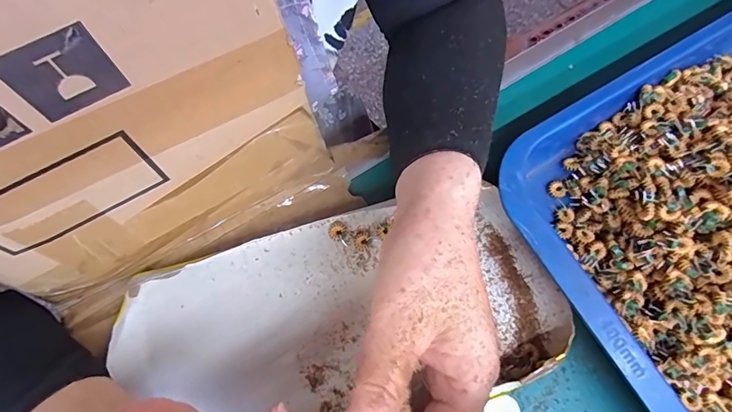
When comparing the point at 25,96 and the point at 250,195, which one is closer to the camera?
the point at 25,96

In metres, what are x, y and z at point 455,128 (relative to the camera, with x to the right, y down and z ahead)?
(0.052, -0.045, 0.260)

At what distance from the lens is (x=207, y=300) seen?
30.4 cm

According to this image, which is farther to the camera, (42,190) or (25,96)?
(42,190)

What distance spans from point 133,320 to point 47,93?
0.563 ft

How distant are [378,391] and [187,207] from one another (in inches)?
6.77

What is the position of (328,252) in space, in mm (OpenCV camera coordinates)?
(-27, 34, 319)

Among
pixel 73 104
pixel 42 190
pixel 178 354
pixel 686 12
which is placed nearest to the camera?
pixel 73 104

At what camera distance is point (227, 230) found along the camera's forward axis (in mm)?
319

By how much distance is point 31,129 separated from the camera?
0.613 feet

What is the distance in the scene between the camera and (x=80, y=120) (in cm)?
19.6

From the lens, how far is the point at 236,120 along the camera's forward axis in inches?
9.73

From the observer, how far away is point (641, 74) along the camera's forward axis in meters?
0.327

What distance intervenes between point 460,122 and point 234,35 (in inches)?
5.27

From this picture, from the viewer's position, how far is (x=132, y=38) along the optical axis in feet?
0.590

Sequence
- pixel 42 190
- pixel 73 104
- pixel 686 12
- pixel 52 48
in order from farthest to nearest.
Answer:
pixel 686 12, pixel 42 190, pixel 73 104, pixel 52 48

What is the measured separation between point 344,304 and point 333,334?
0.071 feet

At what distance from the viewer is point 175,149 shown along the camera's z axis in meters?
0.241

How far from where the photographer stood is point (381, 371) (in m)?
0.195

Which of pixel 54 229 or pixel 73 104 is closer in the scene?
pixel 73 104

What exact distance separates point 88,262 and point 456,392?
233 millimetres

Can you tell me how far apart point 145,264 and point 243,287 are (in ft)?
0.233

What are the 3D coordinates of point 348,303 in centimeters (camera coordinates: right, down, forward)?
(-1.2, 6.9, 31.1)
